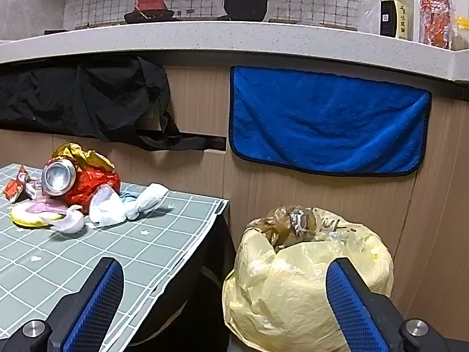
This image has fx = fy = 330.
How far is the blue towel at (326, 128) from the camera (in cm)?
57.8
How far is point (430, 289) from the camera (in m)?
0.474
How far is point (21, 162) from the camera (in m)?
0.774
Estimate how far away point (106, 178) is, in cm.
56.1
